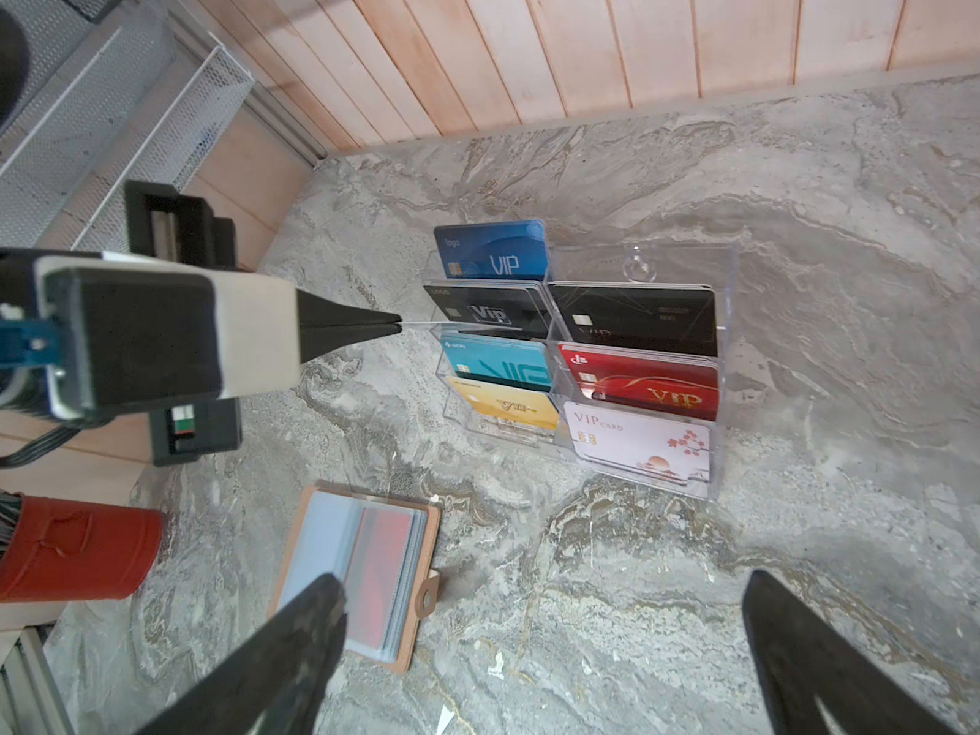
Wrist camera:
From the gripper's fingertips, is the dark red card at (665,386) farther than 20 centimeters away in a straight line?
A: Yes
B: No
B

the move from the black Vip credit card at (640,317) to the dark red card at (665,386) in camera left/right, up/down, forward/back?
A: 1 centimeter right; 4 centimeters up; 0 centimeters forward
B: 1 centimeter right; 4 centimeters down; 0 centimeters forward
B

